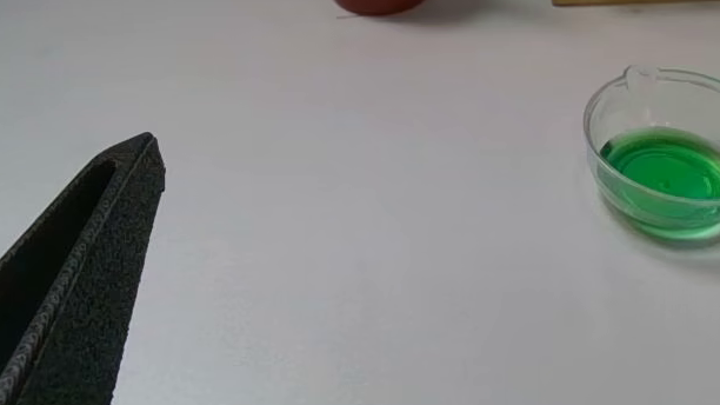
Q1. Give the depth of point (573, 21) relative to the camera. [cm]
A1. Approx. 47.0 cm

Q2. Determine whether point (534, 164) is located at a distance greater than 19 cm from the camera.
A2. Yes

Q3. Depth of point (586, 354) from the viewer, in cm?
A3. Approx. 31.5 cm

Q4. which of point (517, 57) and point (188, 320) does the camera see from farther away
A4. Point (517, 57)

